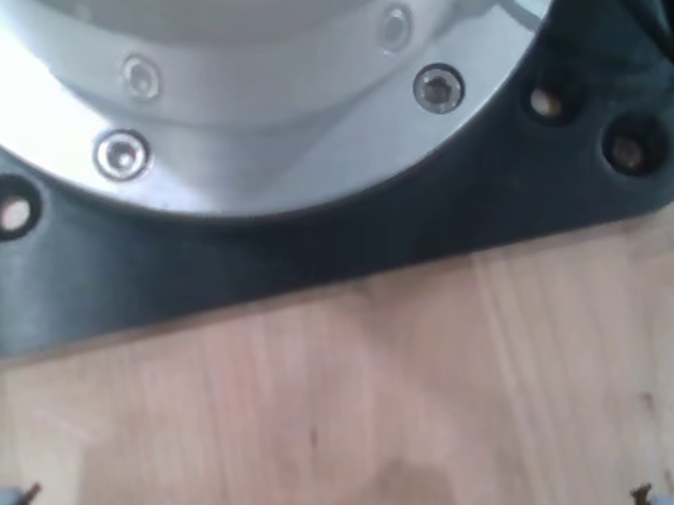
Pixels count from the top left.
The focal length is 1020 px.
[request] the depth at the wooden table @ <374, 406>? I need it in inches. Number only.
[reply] 7.1
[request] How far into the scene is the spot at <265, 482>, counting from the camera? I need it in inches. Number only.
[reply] 7.0
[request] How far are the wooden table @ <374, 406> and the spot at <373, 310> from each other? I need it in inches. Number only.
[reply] 0.7
